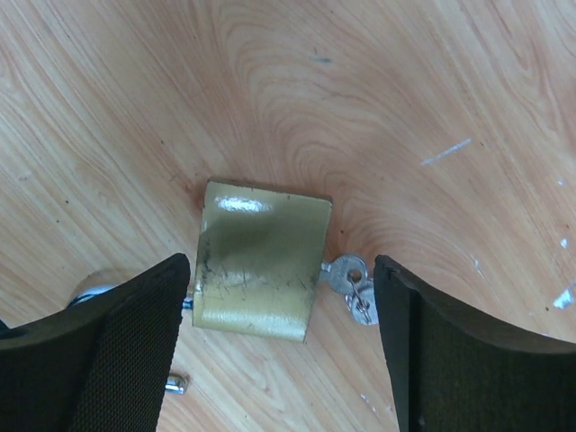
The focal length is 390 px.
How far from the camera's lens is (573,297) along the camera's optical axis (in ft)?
0.59

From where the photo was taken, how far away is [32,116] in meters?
0.16

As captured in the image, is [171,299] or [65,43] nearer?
[171,299]

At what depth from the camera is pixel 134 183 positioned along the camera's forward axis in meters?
0.17

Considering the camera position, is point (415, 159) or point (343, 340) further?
point (343, 340)

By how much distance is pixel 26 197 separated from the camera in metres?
0.17

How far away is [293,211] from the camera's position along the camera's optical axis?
0.15m

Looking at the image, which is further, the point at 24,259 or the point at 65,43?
the point at 24,259

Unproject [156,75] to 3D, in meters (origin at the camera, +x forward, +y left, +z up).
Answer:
(0.153, 0.052, 0.056)

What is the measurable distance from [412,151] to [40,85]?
15.3 cm

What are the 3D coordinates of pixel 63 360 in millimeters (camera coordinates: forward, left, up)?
(70, 41, -26)

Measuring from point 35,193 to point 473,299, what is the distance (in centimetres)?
20.2

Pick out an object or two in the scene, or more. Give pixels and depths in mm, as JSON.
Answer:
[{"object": "brass padlock", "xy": [261, 260], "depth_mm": 156}, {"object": "key", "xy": [349, 272], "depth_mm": 167}]

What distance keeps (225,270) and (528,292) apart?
0.14 m

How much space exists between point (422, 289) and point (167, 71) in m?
0.12

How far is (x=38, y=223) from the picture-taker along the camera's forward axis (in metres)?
0.17

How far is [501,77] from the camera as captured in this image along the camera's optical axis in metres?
0.15

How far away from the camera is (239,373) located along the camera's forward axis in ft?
0.63
